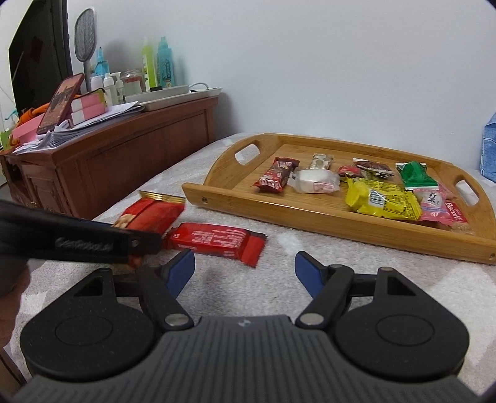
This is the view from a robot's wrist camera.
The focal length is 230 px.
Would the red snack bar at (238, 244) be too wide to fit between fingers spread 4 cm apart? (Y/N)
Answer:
N.
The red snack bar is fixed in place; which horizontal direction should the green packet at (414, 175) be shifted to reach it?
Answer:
Left.
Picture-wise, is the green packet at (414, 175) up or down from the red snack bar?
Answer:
Up.
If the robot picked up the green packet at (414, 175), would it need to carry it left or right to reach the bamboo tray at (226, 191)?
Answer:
Left.
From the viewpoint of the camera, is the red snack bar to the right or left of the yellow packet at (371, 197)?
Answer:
Left.
